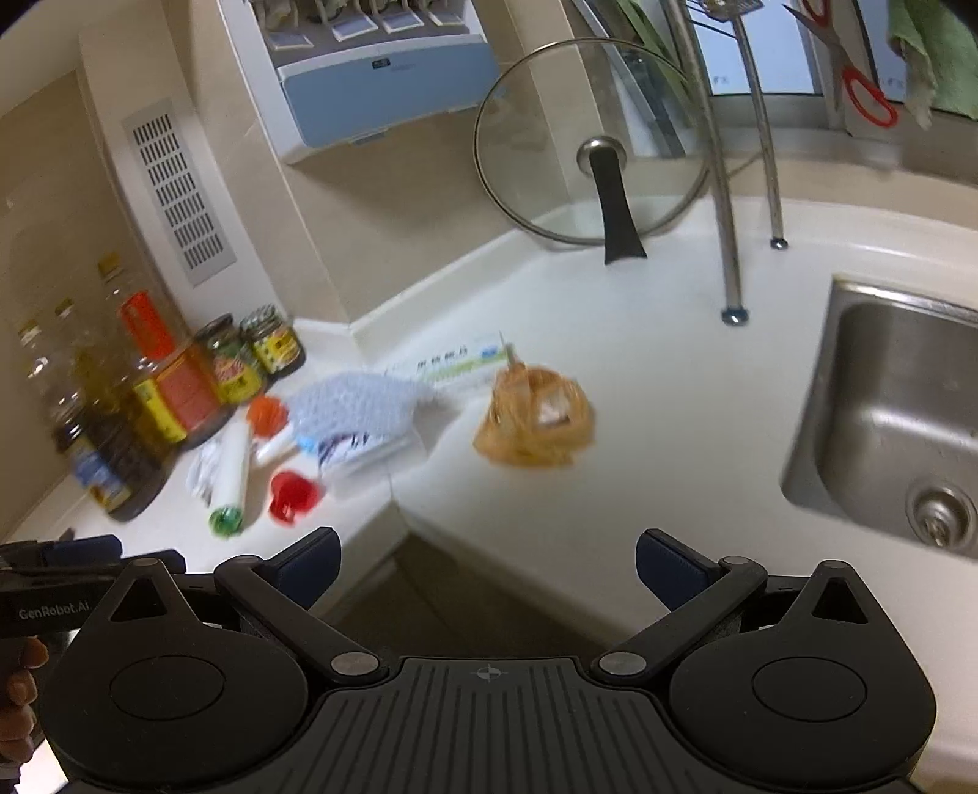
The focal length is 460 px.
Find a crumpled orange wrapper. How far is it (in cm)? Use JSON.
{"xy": [535, 421], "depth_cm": 30.5}
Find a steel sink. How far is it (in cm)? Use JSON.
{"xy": [819, 427], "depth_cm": 27.3}
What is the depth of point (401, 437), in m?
0.349
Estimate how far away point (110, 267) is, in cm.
42.9
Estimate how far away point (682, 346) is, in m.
0.380
